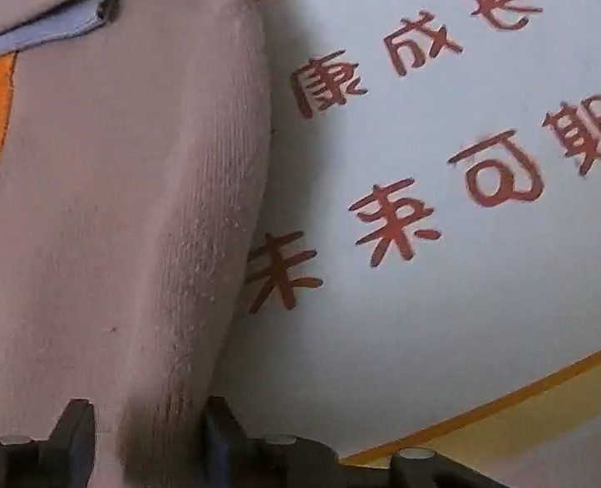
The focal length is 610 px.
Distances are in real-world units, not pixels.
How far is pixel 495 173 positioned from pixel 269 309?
0.077 meters

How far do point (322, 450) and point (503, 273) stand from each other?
89 mm

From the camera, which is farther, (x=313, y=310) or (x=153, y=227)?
(x=153, y=227)

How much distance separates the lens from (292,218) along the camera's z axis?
18.9cm

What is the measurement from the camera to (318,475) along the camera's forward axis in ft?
0.276

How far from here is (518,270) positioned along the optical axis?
16.1 cm

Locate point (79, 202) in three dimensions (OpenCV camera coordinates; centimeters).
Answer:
(-7.8, -1.5, 21.1)

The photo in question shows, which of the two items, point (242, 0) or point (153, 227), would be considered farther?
point (242, 0)

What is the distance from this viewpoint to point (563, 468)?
0.133m

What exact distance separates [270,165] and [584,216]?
100 mm

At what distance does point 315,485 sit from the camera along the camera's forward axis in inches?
3.20

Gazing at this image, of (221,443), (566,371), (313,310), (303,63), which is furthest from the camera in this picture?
(303,63)

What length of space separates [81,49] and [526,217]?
20.0cm

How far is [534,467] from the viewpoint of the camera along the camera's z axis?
13.5 centimetres

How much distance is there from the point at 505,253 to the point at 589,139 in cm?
4.7

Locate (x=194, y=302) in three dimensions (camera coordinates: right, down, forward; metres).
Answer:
(-0.024, 0.013, 0.139)

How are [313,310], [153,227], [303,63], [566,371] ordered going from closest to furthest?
1. [566,371]
2. [313,310]
3. [153,227]
4. [303,63]

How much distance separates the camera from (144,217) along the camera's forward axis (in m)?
0.199

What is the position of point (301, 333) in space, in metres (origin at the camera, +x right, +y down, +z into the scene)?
(0.001, 0.024, 0.169)

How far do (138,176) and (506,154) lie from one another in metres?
0.123

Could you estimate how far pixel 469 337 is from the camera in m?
0.156

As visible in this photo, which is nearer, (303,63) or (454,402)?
(454,402)

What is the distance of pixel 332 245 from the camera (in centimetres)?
18.1
